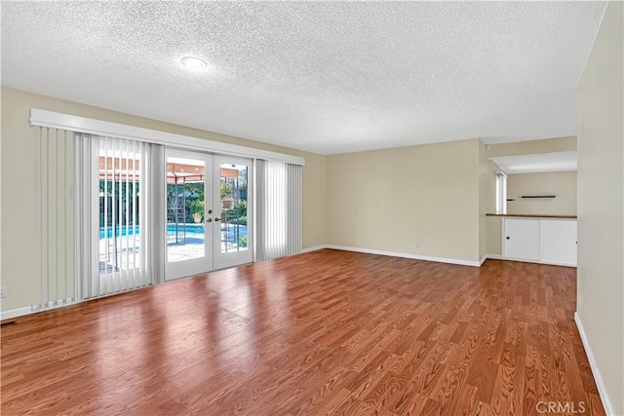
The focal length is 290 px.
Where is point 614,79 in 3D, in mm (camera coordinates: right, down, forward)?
(1734, -737, 1687)

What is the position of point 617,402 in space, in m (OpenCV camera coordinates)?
(1.59, 1.01, 1.53)

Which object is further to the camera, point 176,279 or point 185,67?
point 176,279

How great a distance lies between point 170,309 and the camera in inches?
133

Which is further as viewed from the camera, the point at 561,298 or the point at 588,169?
the point at 561,298

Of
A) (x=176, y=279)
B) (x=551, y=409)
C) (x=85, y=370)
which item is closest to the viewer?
(x=551, y=409)

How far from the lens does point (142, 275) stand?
424cm

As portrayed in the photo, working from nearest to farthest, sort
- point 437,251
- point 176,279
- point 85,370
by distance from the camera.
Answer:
point 85,370 → point 176,279 → point 437,251

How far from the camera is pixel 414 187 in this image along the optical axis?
249 inches

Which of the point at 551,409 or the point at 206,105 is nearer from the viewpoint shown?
the point at 551,409

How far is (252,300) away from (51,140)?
297 centimetres

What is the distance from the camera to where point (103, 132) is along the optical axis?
3.76 meters

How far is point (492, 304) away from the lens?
3.55m

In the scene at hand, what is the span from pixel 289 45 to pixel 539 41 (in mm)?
1880

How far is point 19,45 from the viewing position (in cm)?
229

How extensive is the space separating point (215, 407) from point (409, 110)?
3.75 metres

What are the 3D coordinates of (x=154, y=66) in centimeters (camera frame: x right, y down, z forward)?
(-141, -127, 264)

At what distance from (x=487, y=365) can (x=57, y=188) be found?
4.69 m

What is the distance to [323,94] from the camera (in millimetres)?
3326

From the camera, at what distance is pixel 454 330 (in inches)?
112

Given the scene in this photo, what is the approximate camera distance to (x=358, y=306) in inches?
138

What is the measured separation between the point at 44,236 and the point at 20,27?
7.47ft

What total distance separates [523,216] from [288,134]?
16.3 feet
